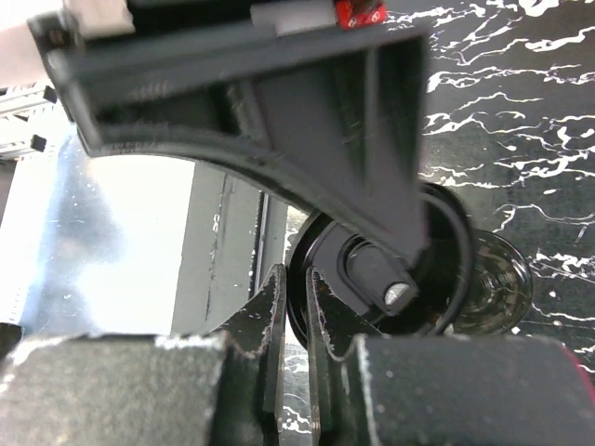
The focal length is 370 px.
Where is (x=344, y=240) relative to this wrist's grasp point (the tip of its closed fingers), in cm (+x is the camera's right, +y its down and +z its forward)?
(2.0, -1.4, 0.2)

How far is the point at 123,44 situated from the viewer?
0.222 feet

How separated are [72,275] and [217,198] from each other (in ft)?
0.99

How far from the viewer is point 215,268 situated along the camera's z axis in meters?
0.50

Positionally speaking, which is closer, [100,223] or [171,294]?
[171,294]

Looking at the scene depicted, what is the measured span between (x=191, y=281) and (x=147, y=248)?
0.332 ft

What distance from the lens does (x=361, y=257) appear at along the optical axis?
159 mm

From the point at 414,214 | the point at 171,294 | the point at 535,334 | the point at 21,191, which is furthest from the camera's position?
the point at 21,191

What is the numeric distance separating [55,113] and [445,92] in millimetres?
732

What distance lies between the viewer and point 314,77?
0.10m

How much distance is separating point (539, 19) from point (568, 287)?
0.30 metres

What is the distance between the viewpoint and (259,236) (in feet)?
1.60

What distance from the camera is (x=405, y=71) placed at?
114mm

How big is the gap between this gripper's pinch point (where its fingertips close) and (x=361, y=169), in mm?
54

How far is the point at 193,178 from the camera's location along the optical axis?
1.784 ft

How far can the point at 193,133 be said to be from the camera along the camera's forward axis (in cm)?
7.9

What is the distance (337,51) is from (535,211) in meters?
0.36

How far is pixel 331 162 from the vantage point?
0.354 ft

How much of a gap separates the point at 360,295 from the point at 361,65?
9.8 centimetres

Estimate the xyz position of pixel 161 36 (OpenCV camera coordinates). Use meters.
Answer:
(-0.027, -0.037, 0.070)

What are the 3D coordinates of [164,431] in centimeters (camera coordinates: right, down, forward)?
(-1.3, 1.9, 3.3)

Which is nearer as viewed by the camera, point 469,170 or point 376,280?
point 376,280

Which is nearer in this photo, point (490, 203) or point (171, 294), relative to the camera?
point (490, 203)

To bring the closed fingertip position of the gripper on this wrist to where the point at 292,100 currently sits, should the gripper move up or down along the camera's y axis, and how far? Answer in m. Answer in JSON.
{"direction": "up", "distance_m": 0.053}

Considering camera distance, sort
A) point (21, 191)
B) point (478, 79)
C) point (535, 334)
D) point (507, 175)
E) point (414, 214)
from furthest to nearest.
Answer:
point (21, 191)
point (478, 79)
point (507, 175)
point (535, 334)
point (414, 214)

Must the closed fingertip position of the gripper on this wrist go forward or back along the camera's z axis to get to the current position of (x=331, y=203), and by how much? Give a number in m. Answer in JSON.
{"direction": "back", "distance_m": 0.038}

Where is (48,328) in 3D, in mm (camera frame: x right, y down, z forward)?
(-420, 169, 599)
